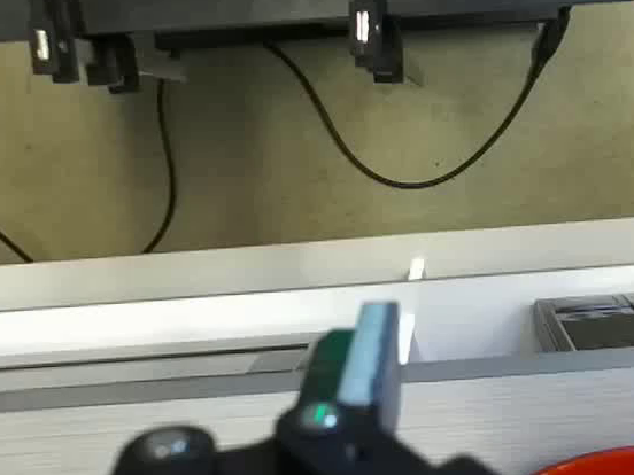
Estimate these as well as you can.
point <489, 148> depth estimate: 1.3 meters
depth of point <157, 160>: 1.4 meters
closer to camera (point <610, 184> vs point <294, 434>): point <294, 434>
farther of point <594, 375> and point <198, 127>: point <198, 127>
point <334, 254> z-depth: 1.2 meters
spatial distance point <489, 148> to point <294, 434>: 1.3 meters
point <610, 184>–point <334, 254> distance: 0.5 meters
